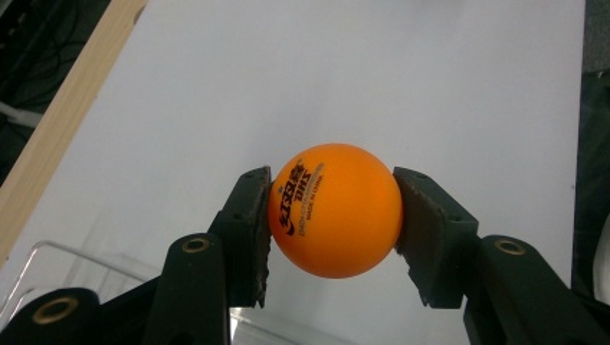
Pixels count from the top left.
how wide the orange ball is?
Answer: 3.4 centimetres
